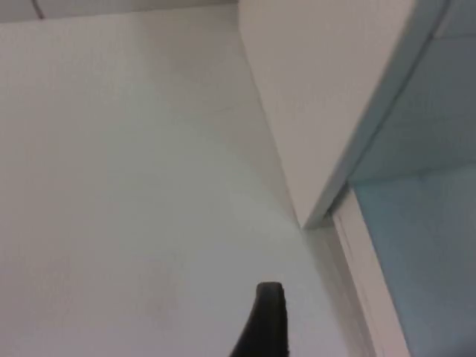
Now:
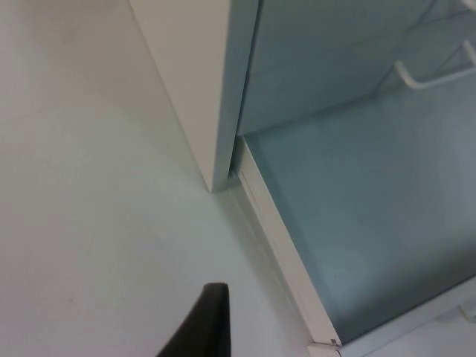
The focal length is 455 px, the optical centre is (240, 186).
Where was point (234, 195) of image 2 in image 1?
[325, 236]
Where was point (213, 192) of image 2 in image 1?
[304, 228]
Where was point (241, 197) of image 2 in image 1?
[331, 238]
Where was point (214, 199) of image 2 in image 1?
[304, 236]
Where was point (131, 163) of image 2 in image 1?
[228, 189]
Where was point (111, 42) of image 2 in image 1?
[224, 72]
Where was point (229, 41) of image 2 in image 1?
[377, 96]
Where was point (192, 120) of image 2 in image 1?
[297, 157]
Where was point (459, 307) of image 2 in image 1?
out of view
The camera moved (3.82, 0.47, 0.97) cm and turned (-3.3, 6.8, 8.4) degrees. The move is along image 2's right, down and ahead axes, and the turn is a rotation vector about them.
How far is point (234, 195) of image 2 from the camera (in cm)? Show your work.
Match in image 1: (325, 236)
Lens distortion: small
With the camera's turn undone = (325, 236) rotated by (3.3, -6.8, -8.4) degrees = (274, 200)
Disparity in x = 274 - 234 = 40 px
Pixels from centre = 274 - 240 = 34 px
Depth = (focal length * move right - pixels from centre * move ahead) / disparity = (455 * 3.82 - 34 * 0.97) / 40 = (1738.1 - 32.98) / 40 = 1705.12 / 40 = 42.6 cm
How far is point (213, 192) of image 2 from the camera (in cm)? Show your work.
Match in image 1: (304, 228)
Lens distortion: small
With the camera's turn undone = (304, 228) rotated by (3.3, -6.8, -8.4) degrees = (253, 196)
Disparity in x = 253 - 213 = 40 px
Pixels from centre = 253 - 240 = 13 px
Depth = (focal length * move right - pixels from centre * move ahead) / disparity = (455 * 3.82 - 13 * 0.97) / 40 = (1738.1 - 12.61) / 40 = 1725.49 / 40 = 43.1 cm
